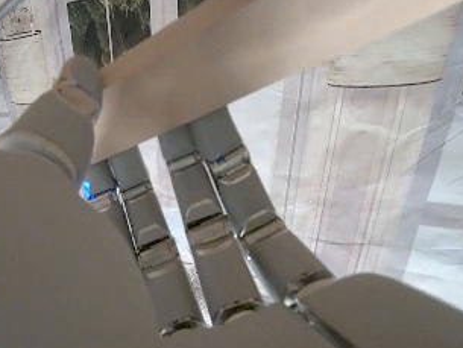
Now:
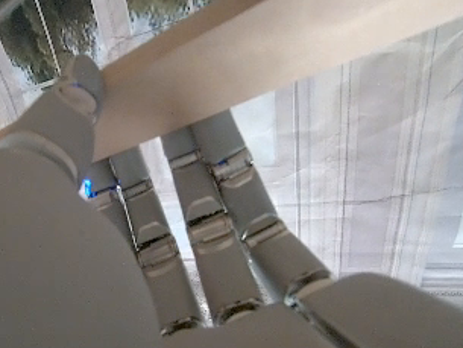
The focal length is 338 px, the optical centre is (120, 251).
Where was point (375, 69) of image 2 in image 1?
[354, 141]
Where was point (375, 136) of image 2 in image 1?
[347, 192]
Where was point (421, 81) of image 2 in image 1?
[385, 158]
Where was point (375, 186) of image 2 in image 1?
[342, 232]
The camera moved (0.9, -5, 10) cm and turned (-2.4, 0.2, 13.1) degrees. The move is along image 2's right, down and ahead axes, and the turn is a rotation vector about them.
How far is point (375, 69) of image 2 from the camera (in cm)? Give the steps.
Same point in image 1: (354, 141)
Lens distortion: small, but non-square pixels can throw off triangulation
Depth ≈ 34.5 cm
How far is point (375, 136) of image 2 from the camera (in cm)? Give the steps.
Same point in image 1: (347, 192)
Lens distortion: small, but non-square pixels can throw off triangulation
Depth ≈ 37.5 cm
